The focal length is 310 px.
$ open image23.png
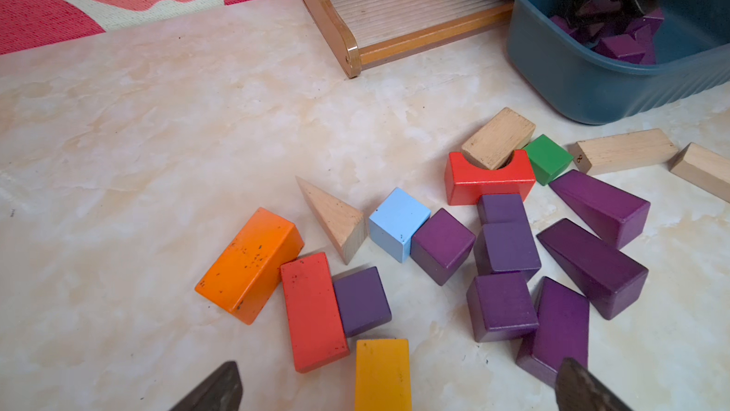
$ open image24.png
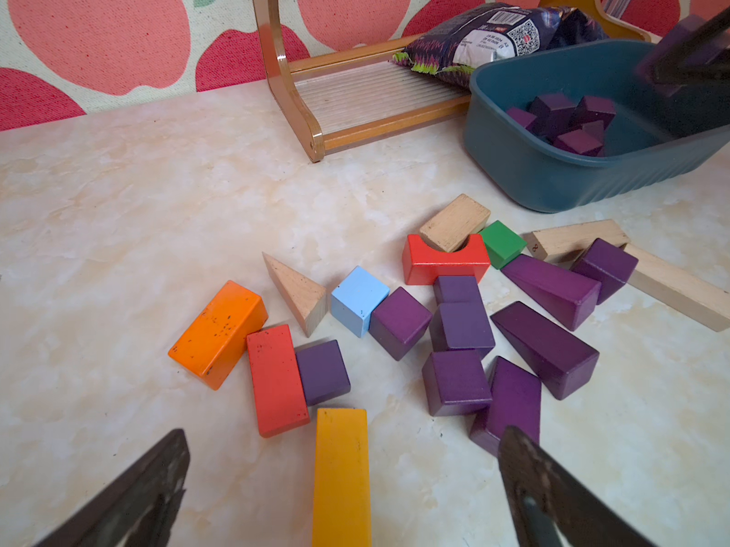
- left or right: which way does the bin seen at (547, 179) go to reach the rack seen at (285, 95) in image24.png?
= left
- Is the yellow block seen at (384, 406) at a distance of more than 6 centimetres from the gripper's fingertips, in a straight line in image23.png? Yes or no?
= yes
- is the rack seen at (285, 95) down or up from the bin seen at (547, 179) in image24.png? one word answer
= up
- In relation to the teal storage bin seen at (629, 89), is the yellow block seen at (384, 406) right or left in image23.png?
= left
